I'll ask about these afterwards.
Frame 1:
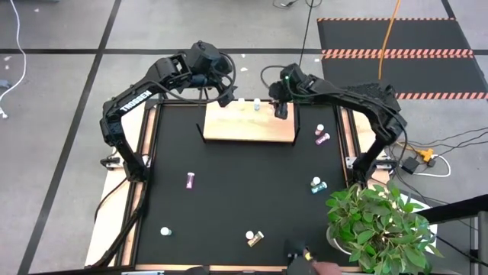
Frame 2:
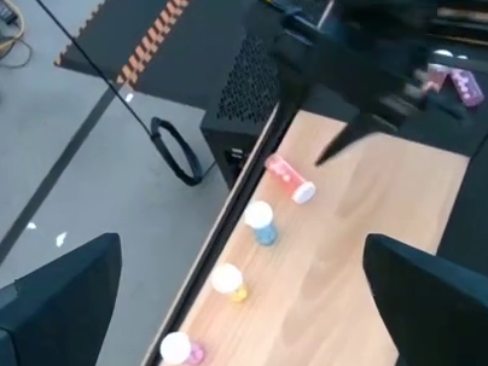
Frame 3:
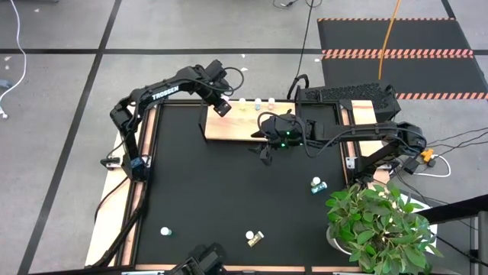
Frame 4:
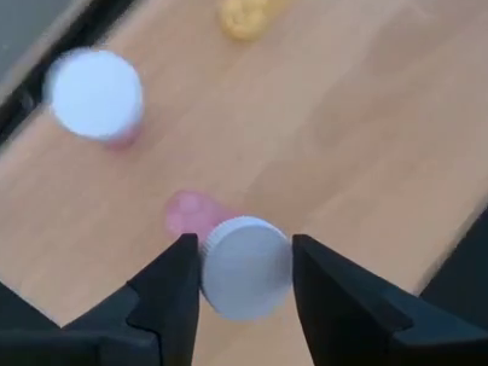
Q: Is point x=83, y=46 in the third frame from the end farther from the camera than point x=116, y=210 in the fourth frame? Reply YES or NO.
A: YES
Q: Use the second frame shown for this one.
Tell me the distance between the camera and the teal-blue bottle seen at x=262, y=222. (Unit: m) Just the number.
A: 0.38
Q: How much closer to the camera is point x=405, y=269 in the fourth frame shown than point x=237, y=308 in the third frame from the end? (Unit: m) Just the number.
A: 0.21
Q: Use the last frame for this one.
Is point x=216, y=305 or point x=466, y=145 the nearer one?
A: point x=216, y=305
